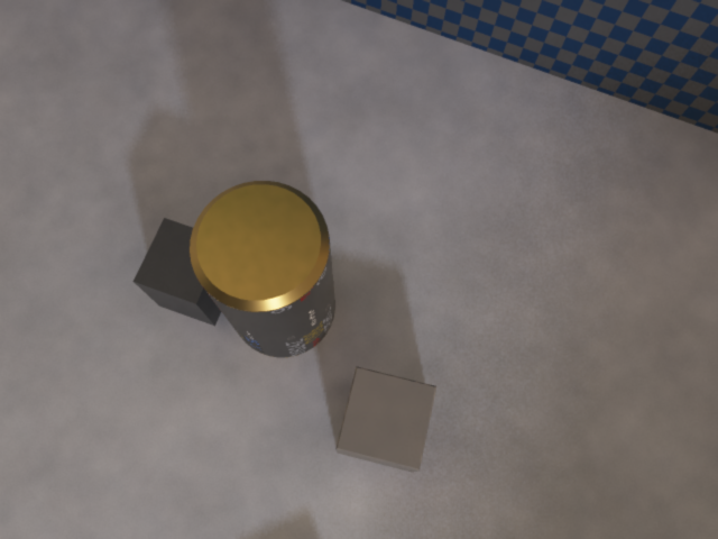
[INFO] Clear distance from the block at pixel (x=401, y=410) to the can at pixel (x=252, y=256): 3.2 cm
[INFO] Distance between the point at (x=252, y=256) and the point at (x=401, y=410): 12.2 cm
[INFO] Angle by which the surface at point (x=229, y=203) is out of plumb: 90 deg
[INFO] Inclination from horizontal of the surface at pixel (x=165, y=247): 0 deg
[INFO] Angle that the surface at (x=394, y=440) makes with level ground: 0 deg
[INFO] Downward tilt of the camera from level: 72 deg
